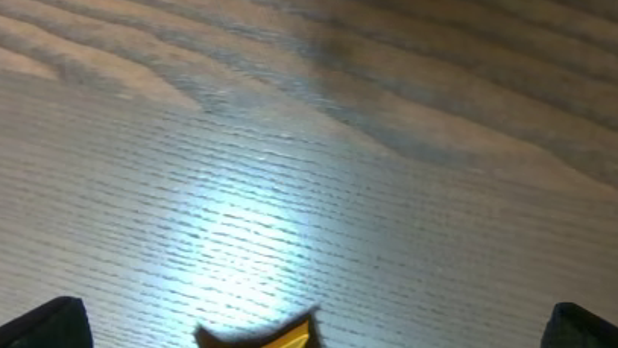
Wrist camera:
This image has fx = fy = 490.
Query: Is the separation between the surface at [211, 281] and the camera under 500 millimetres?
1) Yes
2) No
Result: 1
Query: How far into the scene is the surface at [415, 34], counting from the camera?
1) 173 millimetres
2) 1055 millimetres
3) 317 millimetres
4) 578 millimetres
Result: 1
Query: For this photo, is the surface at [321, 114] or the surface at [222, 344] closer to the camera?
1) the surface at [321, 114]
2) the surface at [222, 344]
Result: 1
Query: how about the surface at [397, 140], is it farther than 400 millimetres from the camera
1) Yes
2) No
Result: 2
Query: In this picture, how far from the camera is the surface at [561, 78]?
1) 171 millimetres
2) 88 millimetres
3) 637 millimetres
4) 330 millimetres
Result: 1
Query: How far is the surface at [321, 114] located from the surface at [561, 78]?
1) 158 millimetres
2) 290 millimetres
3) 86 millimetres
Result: 3
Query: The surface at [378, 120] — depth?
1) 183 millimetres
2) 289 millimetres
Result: 1
